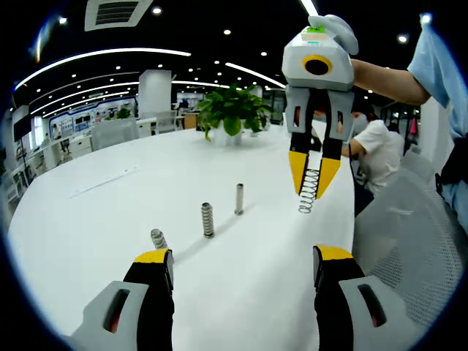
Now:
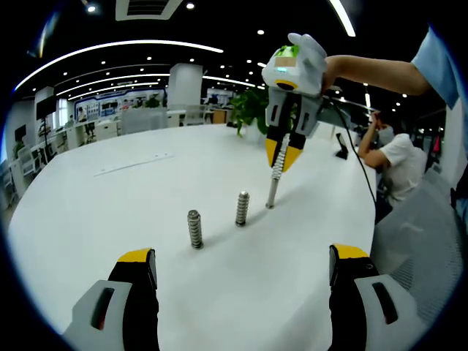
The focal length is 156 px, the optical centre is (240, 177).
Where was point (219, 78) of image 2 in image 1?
[188, 82]
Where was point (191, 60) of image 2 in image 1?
[160, 66]
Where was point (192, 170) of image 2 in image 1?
[161, 182]
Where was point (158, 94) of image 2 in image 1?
[129, 104]
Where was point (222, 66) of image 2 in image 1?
[191, 70]
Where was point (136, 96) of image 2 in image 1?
[108, 107]
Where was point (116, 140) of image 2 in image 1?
[91, 155]
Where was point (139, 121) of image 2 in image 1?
[110, 135]
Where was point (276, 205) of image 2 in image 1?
[245, 210]
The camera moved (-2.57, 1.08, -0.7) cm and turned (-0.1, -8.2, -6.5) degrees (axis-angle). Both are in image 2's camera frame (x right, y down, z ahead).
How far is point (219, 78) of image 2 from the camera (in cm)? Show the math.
In image 1: (188, 82)
Lens distortion: too large to triangulate
Estimated depth ≈ 533.6 cm
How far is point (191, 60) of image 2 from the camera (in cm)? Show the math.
In image 1: (160, 66)
Lens distortion: too large to triangulate
Estimated depth ≈ 402.2 cm
